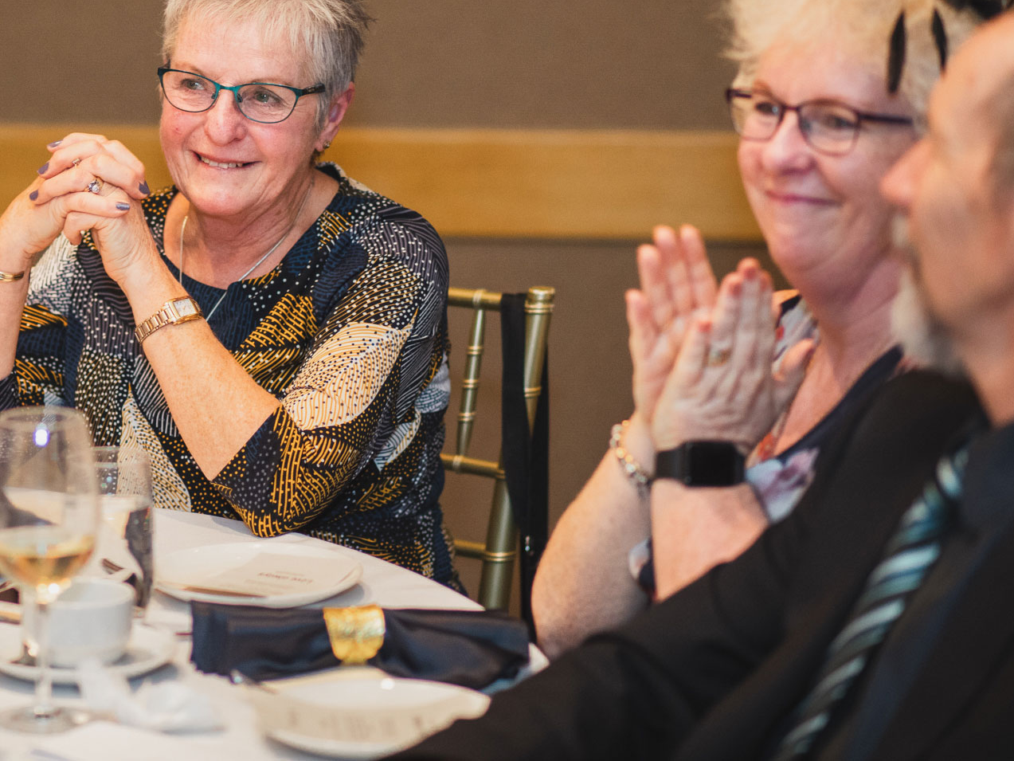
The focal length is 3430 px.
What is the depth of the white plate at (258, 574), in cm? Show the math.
Edges: (157, 564), (360, 579)
Actual span: about 14.6 cm
Apparent span = sqrt((360 - 157)^2 + (579 - 564)^2) = 204 px
Depth = focal length * actual span / apparent span = 3430 * 14.6 / 204 = 245.5 cm
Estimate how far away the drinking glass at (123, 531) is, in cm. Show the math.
Edges: (132, 446), (139, 609)
Actual span: about 11.4 cm
Apparent span = sqrt((139 - 132)^2 + (609 - 446)^2) = 163 px
Depth = focal length * actual span / apparent span = 3430 * 11.4 / 163 = 239.9 cm
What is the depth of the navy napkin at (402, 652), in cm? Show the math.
Edges: (192, 639), (528, 652)
Actual span: about 22.4 cm
Apparent span = sqrt((528 - 192)^2 + (652 - 639)^2) = 336 px
Depth = focal length * actual span / apparent span = 3430 * 22.4 / 336 = 228.7 cm
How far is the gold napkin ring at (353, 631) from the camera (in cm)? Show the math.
Edges: (326, 630), (385, 630)
Actual span: about 3.9 cm
Apparent span = 385 - 326 = 59 px
Depth = focal length * actual span / apparent span = 3430 * 3.9 / 59 = 226.7 cm
